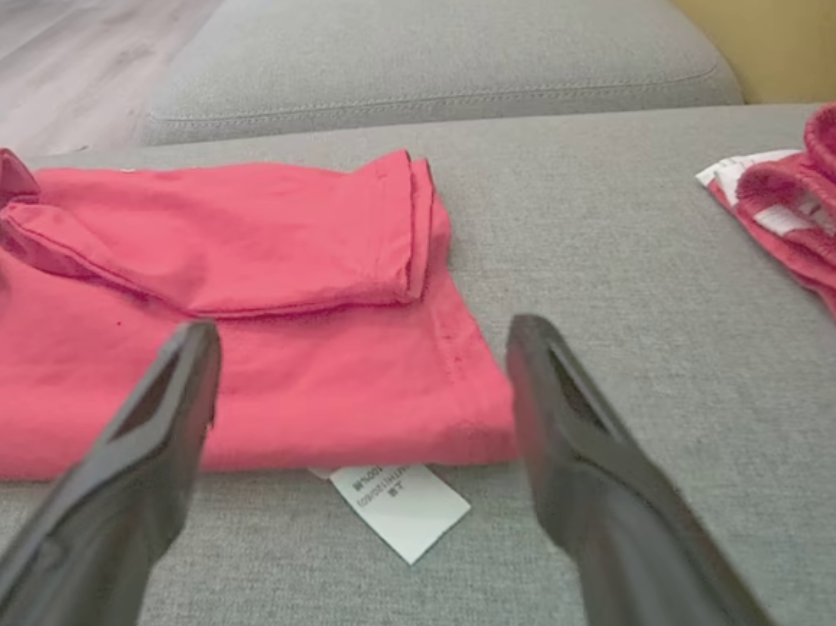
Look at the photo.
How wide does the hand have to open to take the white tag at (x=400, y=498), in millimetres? 28 millimetres.
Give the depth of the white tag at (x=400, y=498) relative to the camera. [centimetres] 20.5 centimetres.
